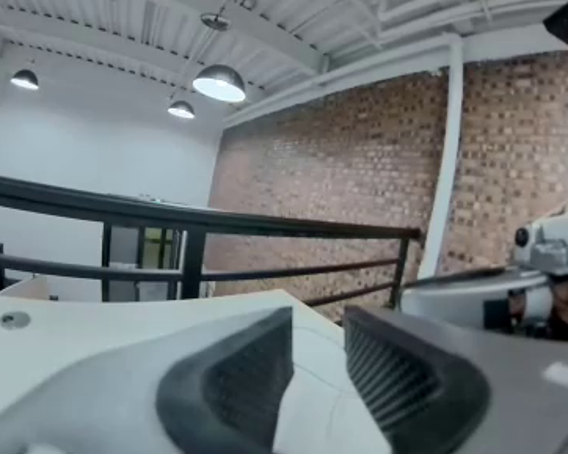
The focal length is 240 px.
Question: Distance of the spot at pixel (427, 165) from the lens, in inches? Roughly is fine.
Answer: 62

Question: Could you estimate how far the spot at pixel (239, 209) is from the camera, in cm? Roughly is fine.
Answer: 413

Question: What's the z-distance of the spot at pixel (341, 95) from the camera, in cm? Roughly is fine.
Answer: 232

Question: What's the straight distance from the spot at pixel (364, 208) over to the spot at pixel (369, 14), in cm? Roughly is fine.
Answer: 169

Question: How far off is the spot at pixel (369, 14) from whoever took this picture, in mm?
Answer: 1377

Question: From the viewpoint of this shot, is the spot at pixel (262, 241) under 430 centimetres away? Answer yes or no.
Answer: yes

